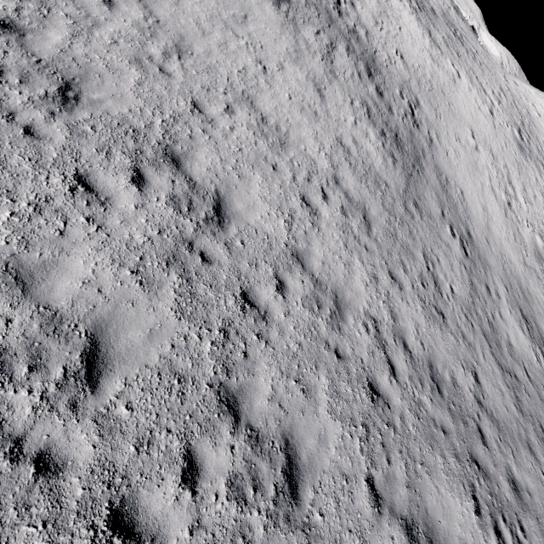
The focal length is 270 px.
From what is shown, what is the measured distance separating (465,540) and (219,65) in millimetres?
15016

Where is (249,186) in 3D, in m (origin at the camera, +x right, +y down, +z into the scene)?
(-0.64, -2.43, 7.73)

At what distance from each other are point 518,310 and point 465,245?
15.4ft

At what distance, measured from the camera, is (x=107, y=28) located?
724 centimetres

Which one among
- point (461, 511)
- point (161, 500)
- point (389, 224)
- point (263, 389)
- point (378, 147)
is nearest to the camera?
point (161, 500)

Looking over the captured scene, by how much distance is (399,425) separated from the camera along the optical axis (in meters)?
7.06

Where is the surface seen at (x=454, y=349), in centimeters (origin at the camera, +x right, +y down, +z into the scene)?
(656, 280, 978)

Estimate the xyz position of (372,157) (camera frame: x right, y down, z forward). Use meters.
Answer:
(4.42, -5.02, 11.95)

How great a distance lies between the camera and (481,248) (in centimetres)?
1480

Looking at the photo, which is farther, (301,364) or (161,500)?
(301,364)

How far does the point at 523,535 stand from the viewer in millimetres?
7660

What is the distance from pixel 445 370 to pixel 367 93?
43.4ft

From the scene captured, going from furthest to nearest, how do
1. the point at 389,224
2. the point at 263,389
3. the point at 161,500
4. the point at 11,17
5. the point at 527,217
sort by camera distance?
the point at 527,217 → the point at 389,224 → the point at 11,17 → the point at 263,389 → the point at 161,500

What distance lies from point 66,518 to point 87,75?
339 inches

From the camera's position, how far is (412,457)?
22.4 ft

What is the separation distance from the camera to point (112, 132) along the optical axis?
6.24 metres

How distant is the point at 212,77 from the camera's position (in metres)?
8.62

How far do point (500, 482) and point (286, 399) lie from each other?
25.5 ft

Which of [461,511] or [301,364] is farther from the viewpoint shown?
[461,511]

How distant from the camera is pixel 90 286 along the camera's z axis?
4785 millimetres

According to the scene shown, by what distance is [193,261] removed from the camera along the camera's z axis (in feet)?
19.6

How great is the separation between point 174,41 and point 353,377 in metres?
11.1

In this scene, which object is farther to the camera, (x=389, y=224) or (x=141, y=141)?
(x=389, y=224)
